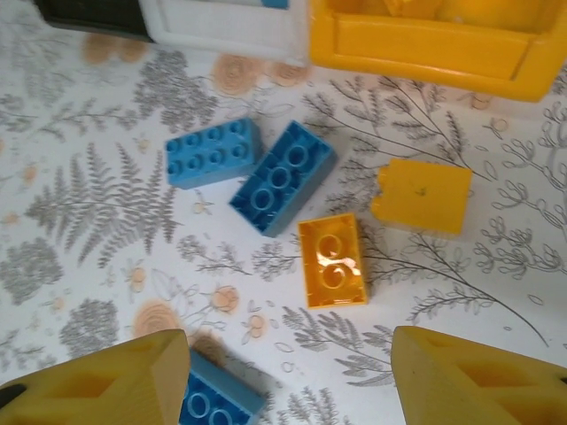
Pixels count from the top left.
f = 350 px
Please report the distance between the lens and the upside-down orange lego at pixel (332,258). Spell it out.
Seven inches
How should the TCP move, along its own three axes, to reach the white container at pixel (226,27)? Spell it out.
Left one inch, up three inches, forward seven inches
